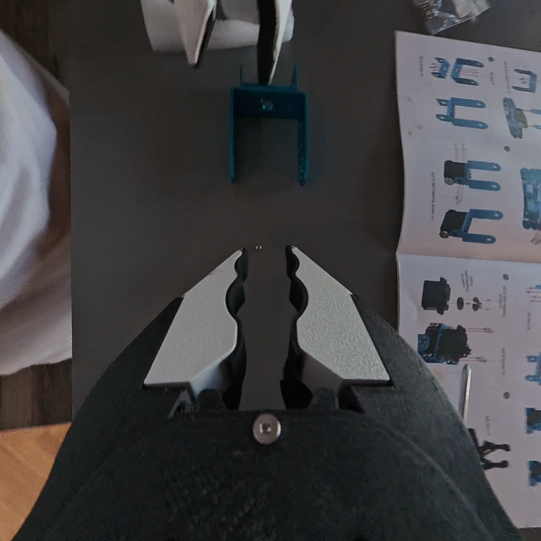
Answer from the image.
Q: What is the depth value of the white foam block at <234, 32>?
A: about 185 mm
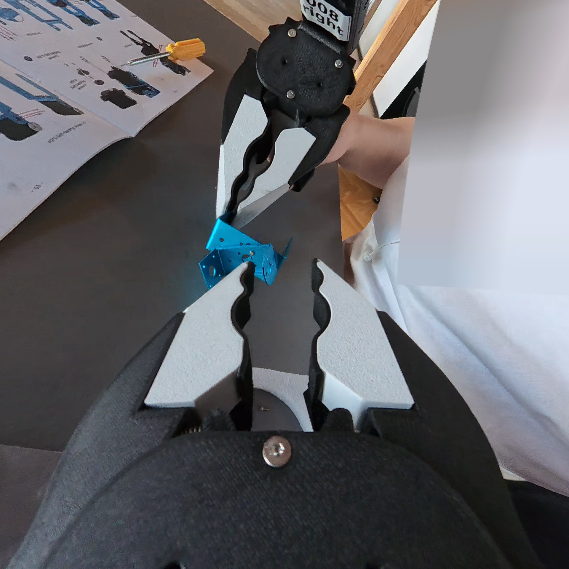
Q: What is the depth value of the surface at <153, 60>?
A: about 291 mm
